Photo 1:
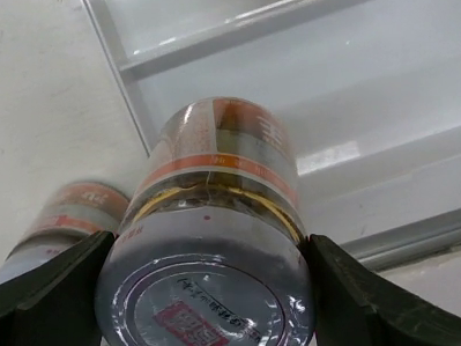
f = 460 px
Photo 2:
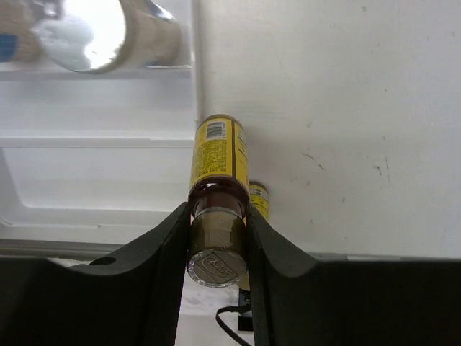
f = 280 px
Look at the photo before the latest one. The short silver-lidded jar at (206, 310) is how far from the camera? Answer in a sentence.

Looking through the camera, the short silver-lidded jar at (206, 310) is about 118mm away.

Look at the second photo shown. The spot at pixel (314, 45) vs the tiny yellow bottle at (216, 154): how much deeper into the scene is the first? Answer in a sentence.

Relative to the camera, the spot at pixel (314, 45) is deeper than the tiny yellow bottle at (216, 154) by 115mm.

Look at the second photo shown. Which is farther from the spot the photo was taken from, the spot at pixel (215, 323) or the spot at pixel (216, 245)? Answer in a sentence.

Of the spot at pixel (215, 323) and the spot at pixel (216, 245), the more remote from the camera is the spot at pixel (215, 323).

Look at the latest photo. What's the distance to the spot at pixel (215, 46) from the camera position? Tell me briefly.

The spot at pixel (215, 46) sits 300mm from the camera.

